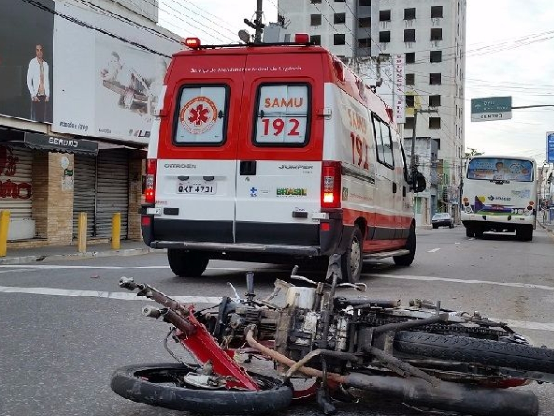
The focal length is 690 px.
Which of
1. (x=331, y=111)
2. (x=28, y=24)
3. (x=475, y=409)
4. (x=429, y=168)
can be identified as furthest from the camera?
(x=429, y=168)

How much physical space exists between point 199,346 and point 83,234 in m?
13.3

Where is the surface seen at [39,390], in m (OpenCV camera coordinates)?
(-1.27, 0.97, 3.69)

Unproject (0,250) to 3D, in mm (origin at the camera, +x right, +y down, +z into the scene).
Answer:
(-5605, 865, 14051)

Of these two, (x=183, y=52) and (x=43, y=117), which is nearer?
(x=183, y=52)

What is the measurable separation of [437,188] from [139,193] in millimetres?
59717

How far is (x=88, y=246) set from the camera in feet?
61.7

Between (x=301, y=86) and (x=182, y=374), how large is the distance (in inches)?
203

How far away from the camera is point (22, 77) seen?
16.3 meters

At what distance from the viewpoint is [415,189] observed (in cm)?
1221

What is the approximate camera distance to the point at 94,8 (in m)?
19.1

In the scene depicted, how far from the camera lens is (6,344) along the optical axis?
482 centimetres

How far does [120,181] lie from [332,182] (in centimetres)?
1510

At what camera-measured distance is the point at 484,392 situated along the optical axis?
3.21m

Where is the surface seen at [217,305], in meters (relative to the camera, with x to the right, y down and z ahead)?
(-0.32, 0.52, 3.69)

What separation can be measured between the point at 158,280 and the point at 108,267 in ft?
7.08

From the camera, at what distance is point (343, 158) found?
799cm

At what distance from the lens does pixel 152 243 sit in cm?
820

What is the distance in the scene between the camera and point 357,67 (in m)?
47.4

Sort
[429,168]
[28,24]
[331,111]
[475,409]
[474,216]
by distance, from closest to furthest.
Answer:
1. [475,409]
2. [331,111]
3. [28,24]
4. [474,216]
5. [429,168]

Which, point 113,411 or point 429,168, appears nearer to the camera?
point 113,411

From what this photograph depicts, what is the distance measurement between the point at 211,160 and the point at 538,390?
5.11 m
